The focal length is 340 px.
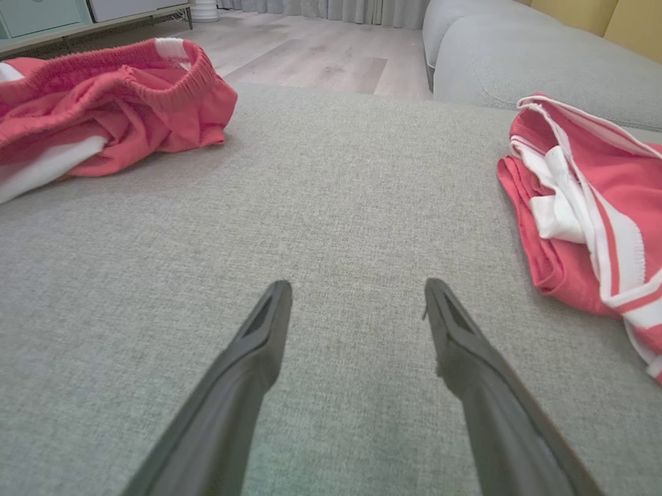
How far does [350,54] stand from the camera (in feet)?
7.178

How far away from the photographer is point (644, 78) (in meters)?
0.583

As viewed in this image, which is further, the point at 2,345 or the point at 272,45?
the point at 272,45

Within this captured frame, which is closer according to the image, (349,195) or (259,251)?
(259,251)

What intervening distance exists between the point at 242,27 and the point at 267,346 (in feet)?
10.372

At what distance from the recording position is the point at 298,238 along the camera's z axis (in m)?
0.182

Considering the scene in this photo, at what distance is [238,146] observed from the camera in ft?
0.863

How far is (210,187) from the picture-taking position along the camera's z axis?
0.221 m

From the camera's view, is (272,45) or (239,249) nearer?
(239,249)

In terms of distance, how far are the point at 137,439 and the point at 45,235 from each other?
13.8cm

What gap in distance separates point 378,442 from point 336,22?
3627 mm

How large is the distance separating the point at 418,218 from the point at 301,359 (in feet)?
0.350

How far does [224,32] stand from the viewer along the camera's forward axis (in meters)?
2.500

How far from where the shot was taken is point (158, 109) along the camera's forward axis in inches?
8.69

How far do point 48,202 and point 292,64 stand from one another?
6.525 ft

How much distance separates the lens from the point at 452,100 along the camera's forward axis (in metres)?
0.747

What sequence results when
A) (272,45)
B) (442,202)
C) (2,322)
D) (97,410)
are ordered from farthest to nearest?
(272,45) → (442,202) → (2,322) → (97,410)

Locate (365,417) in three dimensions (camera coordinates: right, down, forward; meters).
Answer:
(0.012, 0.062, 0.118)

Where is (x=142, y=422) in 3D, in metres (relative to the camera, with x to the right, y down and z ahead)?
(-0.066, 0.061, 0.119)

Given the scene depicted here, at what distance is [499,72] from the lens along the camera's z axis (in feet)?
2.022

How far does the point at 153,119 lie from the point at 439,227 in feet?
0.656

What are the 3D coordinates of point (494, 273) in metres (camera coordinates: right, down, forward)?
(0.082, 0.013, 0.162)

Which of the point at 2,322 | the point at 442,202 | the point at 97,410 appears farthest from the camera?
the point at 442,202
